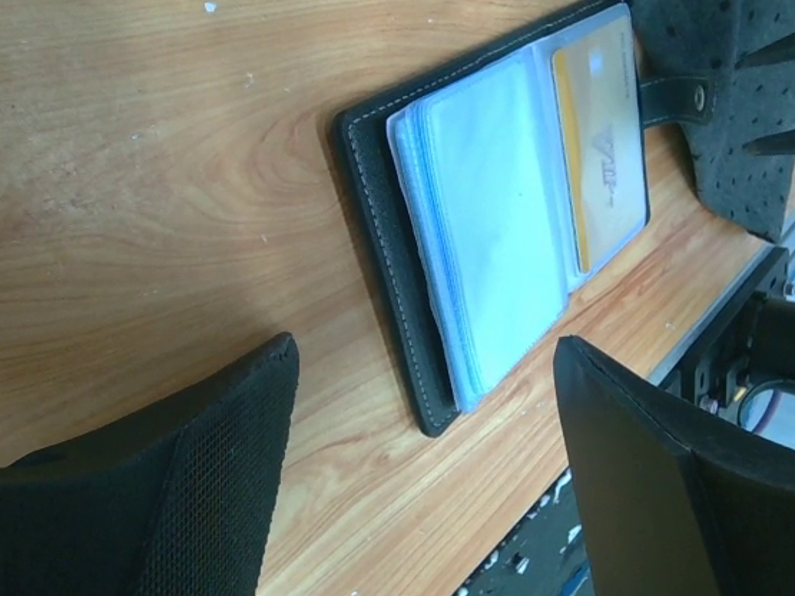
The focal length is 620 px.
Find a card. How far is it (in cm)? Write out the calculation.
Pixel: (593, 62)
Endpoints: (591, 33), (610, 253)
Apparent span = √((610 − 591)² + (253 − 33)²) = 221 px
Actual span ≈ 8.6 cm
Depth = focal length × actual span ÷ apparent span = 620 × 8.6 ÷ 221 = 24.1 cm
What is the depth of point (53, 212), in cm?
11.0
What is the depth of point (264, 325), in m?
0.147
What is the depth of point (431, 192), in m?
0.166
